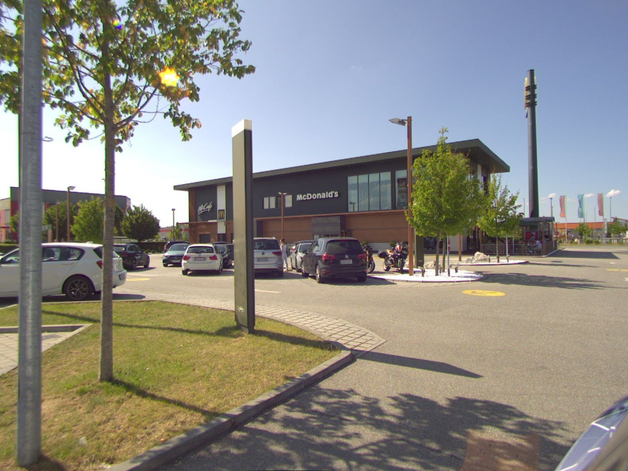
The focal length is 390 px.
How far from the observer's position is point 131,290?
11836mm

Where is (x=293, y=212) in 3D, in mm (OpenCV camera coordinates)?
(-2495, -2574, 45249)

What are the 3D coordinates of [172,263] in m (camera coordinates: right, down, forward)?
(-9.13, 1.74, 24.73)

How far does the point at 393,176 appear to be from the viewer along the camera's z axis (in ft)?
126

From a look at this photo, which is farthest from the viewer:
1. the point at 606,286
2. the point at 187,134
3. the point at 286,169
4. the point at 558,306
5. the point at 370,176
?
the point at 286,169

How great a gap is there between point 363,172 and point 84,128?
121ft

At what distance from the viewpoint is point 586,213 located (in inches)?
3178

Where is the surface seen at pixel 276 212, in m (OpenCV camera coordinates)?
(-4.61, -2.68, 46.66)

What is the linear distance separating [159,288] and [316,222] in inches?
1204

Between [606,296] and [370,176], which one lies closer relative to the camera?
[606,296]

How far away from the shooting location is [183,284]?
13.2m

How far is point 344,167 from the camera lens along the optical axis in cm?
4141

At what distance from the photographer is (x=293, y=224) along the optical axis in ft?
148

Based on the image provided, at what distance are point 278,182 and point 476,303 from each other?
129ft

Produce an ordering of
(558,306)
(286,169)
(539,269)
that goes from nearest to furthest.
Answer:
(558,306) → (539,269) → (286,169)

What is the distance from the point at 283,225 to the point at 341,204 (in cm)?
823

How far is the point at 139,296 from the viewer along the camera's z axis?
33.8ft

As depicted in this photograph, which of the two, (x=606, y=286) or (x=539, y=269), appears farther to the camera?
(x=539, y=269)

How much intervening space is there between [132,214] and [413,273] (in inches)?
1906

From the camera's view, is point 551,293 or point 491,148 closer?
point 551,293

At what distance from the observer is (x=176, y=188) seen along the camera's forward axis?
5479 centimetres

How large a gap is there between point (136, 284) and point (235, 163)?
929cm

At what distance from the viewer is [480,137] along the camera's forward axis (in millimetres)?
32371
